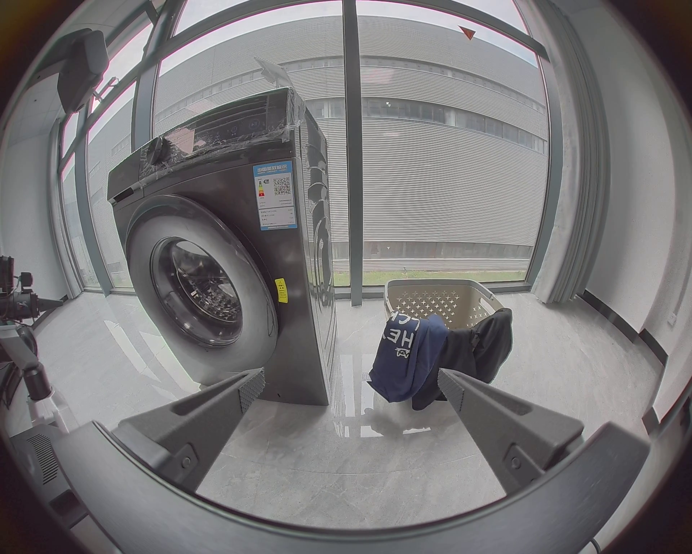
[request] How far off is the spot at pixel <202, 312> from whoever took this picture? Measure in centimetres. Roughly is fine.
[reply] It's roughly 50 centimetres from the lens.
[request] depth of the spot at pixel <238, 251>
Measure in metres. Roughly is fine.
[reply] Roughly 0.28 metres.
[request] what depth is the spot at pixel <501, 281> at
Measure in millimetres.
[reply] Depth: 1245 millimetres.
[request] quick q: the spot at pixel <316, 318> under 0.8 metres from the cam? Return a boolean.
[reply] True
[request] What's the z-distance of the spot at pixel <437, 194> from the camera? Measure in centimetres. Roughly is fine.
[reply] The camera is 100 centimetres from the spot at pixel <437, 194>.
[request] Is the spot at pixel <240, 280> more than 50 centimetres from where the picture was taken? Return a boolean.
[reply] False
